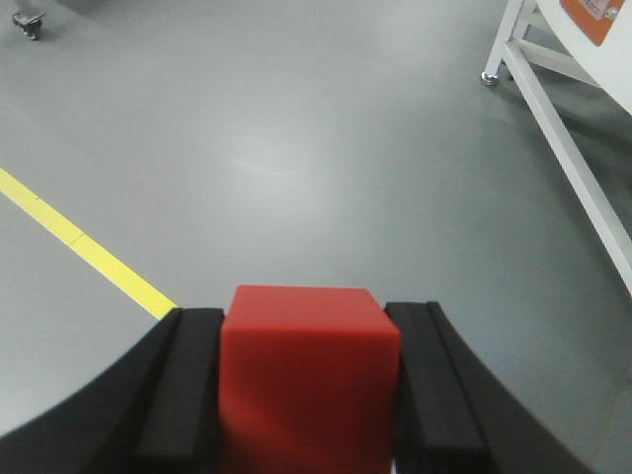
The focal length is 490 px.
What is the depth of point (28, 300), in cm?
121.8
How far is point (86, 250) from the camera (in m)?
1.297
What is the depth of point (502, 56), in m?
1.590
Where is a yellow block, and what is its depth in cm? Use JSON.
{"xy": [84, 246], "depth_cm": 130.2}
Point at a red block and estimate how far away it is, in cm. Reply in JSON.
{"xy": [310, 355], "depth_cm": 9.9}
